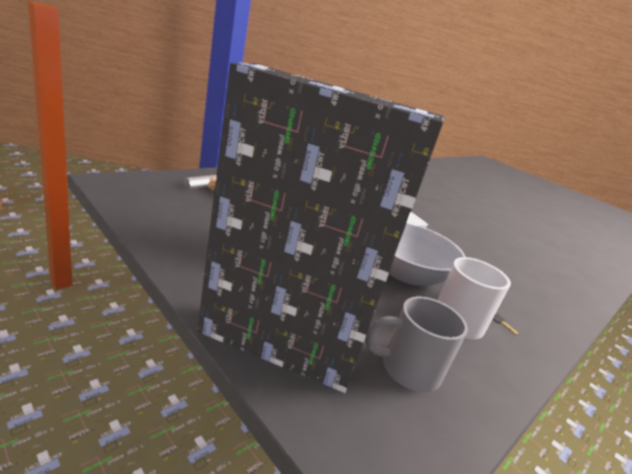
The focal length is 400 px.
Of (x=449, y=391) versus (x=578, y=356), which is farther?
(x=578, y=356)

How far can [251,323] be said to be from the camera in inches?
18.18

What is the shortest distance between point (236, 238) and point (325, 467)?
237 mm

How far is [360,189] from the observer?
36.4 cm

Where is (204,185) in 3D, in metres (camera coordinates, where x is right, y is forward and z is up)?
(-0.239, 0.866, 0.111)

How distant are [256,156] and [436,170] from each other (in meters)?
1.272

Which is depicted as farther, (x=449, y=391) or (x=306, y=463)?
(x=449, y=391)

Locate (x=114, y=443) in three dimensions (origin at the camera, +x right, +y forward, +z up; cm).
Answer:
(-64.7, 129.1, -66.3)

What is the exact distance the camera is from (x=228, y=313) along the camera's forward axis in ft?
1.530

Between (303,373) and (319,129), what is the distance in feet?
0.909

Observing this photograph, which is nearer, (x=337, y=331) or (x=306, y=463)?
(x=306, y=463)

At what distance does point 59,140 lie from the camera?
5.151 ft

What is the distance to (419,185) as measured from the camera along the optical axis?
347 mm

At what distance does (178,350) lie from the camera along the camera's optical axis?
1696 millimetres

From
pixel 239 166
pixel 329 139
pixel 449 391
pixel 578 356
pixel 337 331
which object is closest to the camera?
pixel 329 139

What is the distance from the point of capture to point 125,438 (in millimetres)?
1314

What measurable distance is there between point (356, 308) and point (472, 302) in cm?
25.1

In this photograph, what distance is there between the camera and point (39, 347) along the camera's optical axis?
1551 mm

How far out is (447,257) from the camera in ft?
2.483

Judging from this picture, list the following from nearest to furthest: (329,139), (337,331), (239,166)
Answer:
(329,139)
(239,166)
(337,331)

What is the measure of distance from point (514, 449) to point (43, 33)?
235.2cm

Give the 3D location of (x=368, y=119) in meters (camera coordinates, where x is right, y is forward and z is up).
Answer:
(0.044, 0.339, 0.099)

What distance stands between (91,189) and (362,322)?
61.0 centimetres
